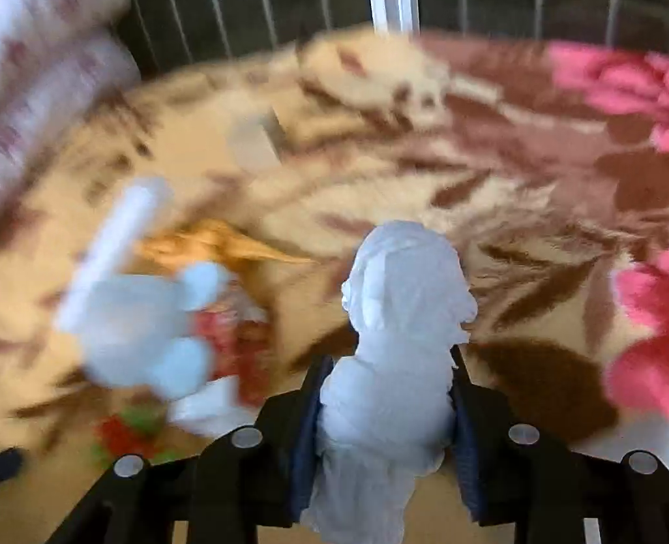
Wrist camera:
[request] For pixel [491, 310] and pixel [335, 17], which is farther from the camera?
[reply] Pixel [335, 17]
[request] For pixel [180, 124] and pixel [132, 377], which is farther from the camera?
[reply] Pixel [180, 124]
[request] For pixel [486, 137] and pixel [373, 460], which is farther from the camera?
[reply] Pixel [486, 137]
[request] What's the distance from my viewpoint to pixel [103, 60]?
[reply] Approximately 0.484 metres
[request] In three-dimensional space, how far apart are pixel [132, 377] and pixel [373, 460]?
[reply] Approximately 0.147 metres
[request] Calculate the distance from pixel [103, 60] to pixel [491, 310].
[reply] Approximately 0.635 metres
[request] In three-dimensional space, how far apart are pixel [180, 124] and pixel [486, 137]?
[reply] Approximately 0.320 metres
